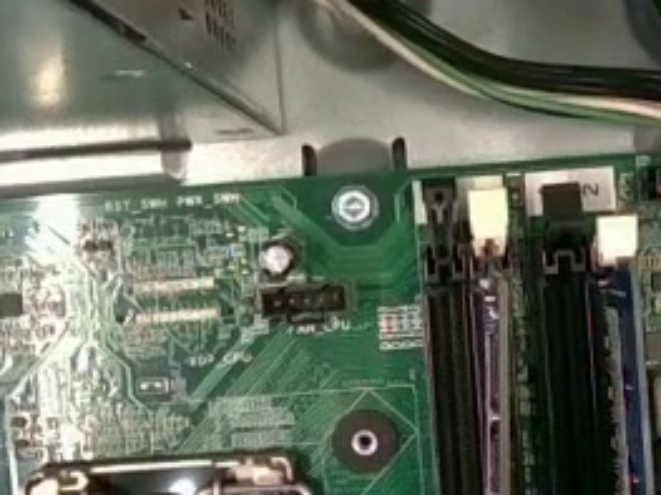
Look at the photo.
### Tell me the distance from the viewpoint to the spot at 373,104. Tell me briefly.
In camera coordinates, the spot at 373,104 has a depth of 195 mm.

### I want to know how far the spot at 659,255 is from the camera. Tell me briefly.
The depth of the spot at 659,255 is 180 mm.

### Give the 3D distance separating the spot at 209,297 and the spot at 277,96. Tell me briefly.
The distance of the spot at 209,297 from the spot at 277,96 is about 40 mm.

